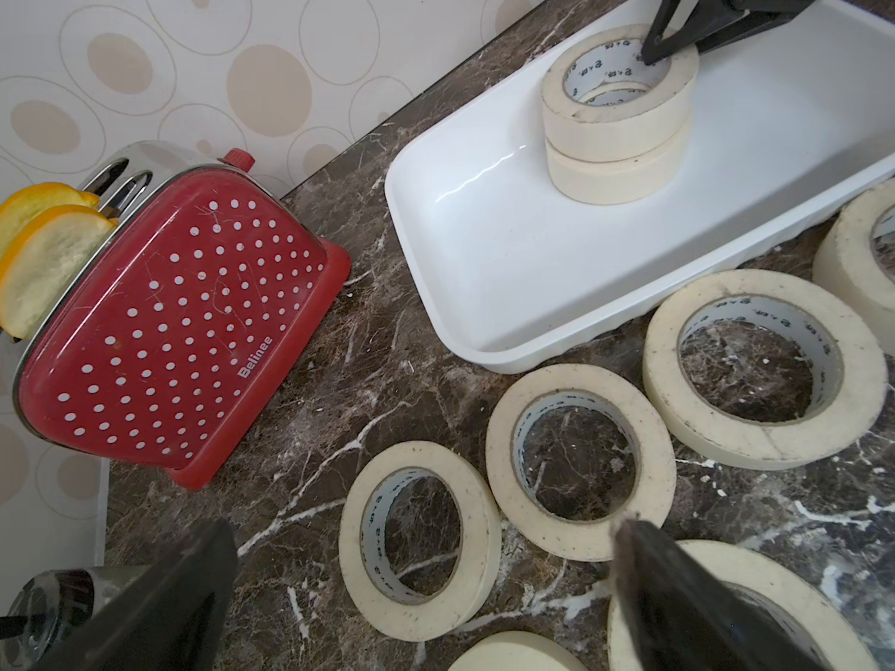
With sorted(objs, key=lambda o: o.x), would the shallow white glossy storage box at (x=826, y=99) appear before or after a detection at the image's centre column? After.
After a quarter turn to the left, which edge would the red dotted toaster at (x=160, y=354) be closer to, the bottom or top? Bottom.
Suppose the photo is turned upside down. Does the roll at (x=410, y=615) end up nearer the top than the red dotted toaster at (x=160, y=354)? Yes.
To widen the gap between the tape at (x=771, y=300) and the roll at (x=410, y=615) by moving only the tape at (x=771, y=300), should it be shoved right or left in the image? Right.
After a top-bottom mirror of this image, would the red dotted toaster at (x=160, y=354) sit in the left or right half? Left.
